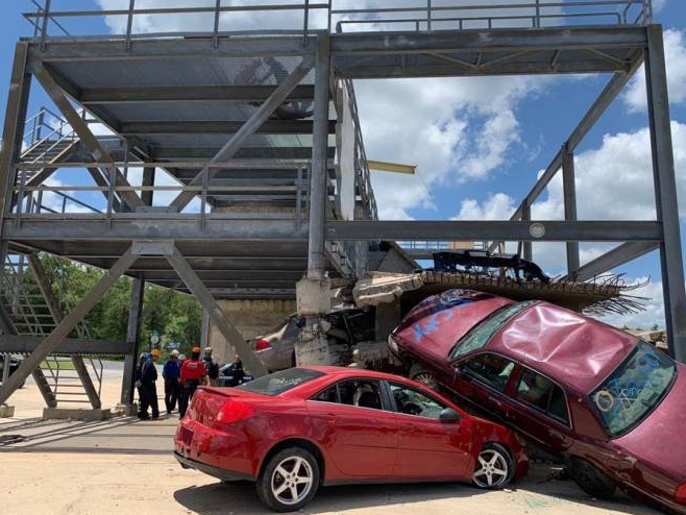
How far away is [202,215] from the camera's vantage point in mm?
9849

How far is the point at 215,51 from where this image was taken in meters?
10.2

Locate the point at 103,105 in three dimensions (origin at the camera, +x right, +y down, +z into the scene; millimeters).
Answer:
(-4911, -3116, 12255)

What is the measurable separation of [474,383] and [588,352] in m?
1.39

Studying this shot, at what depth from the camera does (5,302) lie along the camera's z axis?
1286 centimetres

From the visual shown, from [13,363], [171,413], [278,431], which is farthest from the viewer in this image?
[13,363]

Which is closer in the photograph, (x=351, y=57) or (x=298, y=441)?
(x=298, y=441)

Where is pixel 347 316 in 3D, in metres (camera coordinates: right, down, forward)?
(0.09, 1.08, 10.96)

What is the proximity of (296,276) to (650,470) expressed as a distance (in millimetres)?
9438

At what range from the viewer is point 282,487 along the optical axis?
5.41 meters

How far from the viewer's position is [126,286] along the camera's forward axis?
69071mm

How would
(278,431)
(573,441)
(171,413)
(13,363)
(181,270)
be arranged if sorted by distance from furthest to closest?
(13,363) → (171,413) → (181,270) → (573,441) → (278,431)

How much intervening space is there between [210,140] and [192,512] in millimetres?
9917

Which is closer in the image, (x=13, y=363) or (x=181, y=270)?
(x=181, y=270)

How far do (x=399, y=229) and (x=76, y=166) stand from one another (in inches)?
224

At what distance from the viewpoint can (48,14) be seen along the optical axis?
10.7 meters

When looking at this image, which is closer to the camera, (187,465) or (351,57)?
(187,465)

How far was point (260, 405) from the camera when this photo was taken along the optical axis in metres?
5.46

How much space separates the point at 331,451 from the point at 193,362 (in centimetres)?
740

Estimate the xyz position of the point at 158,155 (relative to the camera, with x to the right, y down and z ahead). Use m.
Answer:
(-4.50, -2.49, 14.62)

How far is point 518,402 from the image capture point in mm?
7011

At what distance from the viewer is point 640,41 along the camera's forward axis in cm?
968

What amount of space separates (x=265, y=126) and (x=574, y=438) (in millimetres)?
8863
